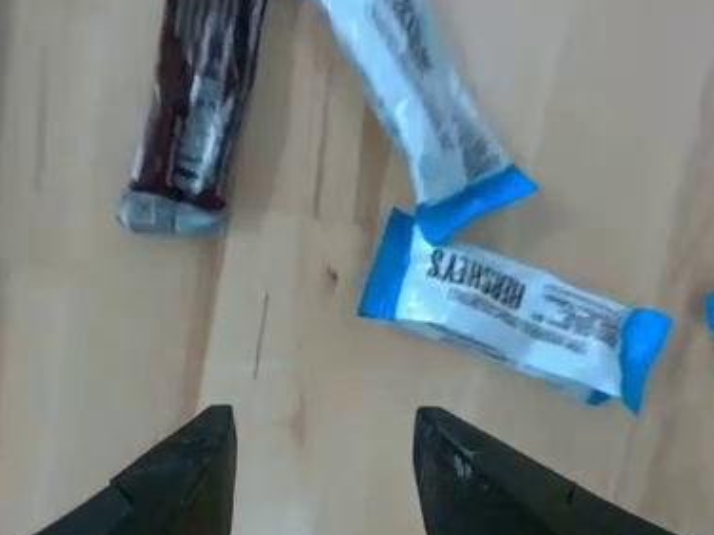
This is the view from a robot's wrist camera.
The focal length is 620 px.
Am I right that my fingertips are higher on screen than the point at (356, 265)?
no
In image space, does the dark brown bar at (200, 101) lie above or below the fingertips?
above
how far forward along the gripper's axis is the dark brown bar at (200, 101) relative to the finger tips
8.3cm
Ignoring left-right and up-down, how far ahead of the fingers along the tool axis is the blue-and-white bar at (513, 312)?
7.1cm
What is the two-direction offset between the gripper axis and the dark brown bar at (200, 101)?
left: 3.1cm; up: 5.7cm
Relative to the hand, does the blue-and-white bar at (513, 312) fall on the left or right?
right
